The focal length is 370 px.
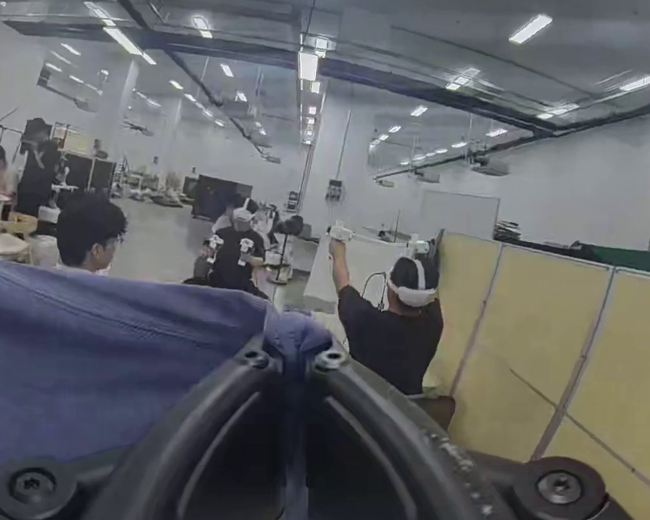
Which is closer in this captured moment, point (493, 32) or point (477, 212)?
point (477, 212)

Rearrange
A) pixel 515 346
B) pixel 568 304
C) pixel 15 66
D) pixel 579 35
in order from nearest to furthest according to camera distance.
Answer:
pixel 568 304
pixel 515 346
pixel 15 66
pixel 579 35

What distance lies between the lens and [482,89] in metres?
6.195

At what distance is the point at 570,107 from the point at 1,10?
508.53 inches

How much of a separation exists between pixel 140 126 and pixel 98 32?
2518 mm

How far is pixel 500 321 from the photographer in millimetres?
2112

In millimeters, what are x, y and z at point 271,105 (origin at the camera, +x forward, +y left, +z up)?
(7363, 1153, 3296)

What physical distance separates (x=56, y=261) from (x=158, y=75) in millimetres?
5655

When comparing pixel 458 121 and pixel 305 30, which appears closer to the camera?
pixel 305 30

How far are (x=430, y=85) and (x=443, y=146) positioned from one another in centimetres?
235.8

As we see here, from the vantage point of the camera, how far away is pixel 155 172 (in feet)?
24.653

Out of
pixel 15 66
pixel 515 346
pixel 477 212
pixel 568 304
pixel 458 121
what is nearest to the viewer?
pixel 568 304

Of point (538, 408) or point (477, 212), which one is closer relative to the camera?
point (538, 408)

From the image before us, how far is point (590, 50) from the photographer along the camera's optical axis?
503.1 cm

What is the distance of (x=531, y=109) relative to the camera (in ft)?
21.439

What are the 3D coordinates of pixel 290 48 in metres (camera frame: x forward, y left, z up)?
(5.581, 0.583, 3.612)

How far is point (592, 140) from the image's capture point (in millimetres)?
6451

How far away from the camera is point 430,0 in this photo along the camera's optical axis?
16.697 ft

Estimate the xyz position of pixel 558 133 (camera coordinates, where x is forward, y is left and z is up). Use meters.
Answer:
(5.952, -4.604, 2.194)

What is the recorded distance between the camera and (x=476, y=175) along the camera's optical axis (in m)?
8.481

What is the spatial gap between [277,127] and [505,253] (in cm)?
636.2

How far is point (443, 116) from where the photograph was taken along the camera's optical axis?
743.8cm

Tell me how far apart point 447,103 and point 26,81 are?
7483mm
